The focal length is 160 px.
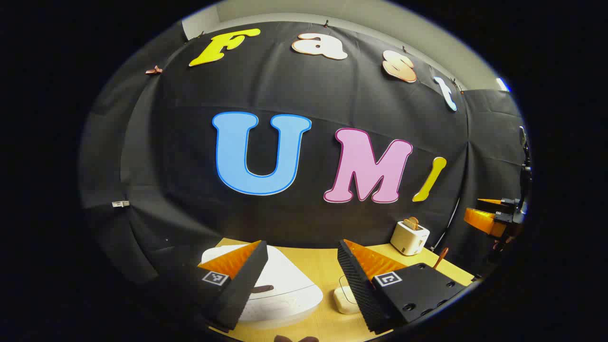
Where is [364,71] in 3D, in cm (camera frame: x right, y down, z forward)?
(24.4, -47.0, 44.2)

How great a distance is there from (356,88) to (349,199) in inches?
19.26

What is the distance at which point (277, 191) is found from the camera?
0.523m

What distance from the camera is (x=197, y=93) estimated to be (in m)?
0.407

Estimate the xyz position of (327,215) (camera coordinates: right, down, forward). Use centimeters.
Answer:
(9.5, 18.8, 58.3)

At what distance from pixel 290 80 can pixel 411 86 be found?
536 mm

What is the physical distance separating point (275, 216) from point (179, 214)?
1.566 feet

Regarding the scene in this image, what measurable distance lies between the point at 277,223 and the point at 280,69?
678mm

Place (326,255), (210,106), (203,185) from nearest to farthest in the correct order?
1. (210,106)
2. (203,185)
3. (326,255)

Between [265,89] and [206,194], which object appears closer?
[265,89]

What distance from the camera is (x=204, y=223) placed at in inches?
22.02

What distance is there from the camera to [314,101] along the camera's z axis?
46.5 cm

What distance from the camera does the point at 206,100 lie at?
0.421 m

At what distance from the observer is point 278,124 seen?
1.538ft

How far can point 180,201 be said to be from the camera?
506 millimetres

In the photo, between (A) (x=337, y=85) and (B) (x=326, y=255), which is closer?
(A) (x=337, y=85)

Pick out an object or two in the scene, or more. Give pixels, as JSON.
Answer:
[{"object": "small cream box", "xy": [346, 300]}, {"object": "wooden spoon", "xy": [441, 257]}, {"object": "white rice cooker", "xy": [280, 294]}]

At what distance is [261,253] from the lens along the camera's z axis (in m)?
0.112
